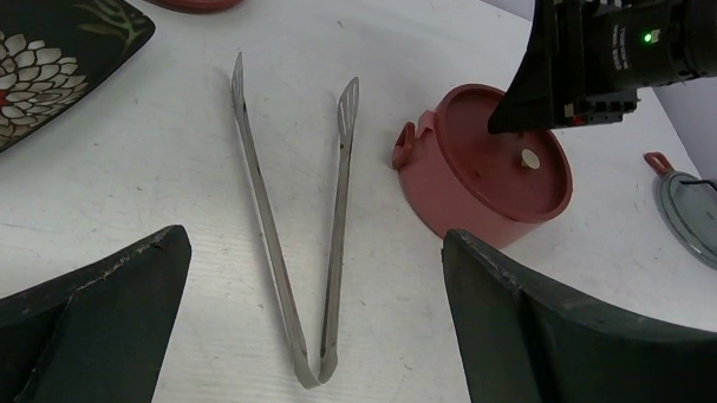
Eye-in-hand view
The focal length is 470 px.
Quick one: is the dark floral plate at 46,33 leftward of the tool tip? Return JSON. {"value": true}
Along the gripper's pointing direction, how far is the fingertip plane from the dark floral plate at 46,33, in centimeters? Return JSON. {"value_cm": 24.0}
